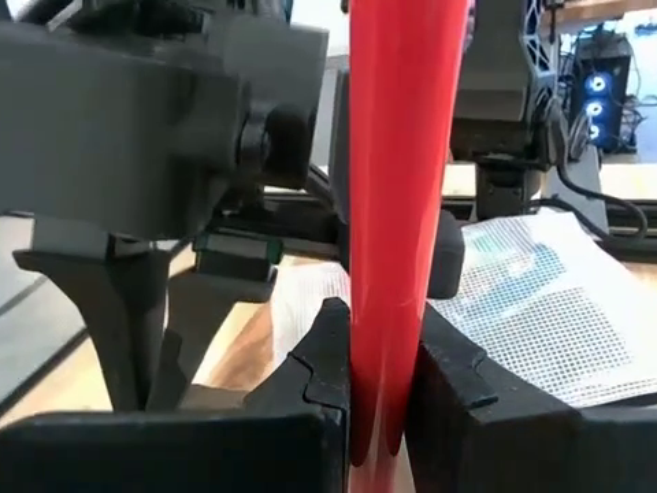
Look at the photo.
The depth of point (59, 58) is 8.6 cm.
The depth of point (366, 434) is 7.8 cm.
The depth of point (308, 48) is 13.7 cm.
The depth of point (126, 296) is 14.5 cm.
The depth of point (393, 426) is 7.7 cm.
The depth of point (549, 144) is 34.5 cm.
